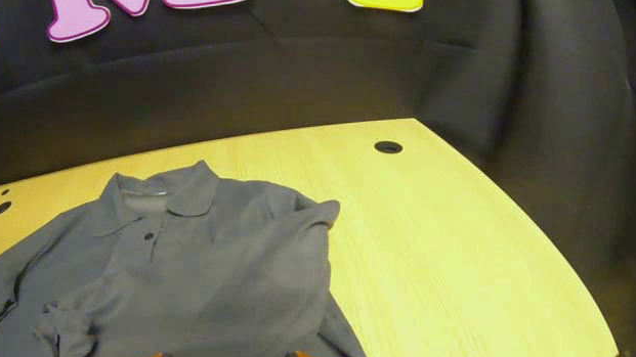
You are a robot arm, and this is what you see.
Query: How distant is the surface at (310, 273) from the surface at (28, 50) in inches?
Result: 24.2
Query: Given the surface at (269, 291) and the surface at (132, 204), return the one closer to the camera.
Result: surface at (269, 291)
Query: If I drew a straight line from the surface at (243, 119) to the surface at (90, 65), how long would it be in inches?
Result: 12.8
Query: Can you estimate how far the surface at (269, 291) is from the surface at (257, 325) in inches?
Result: 1.4
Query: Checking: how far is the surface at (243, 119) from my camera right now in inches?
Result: 25.9
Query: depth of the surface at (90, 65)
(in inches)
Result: 17.9
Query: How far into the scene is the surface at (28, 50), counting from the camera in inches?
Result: 14.7
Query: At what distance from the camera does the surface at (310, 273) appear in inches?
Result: 11.1
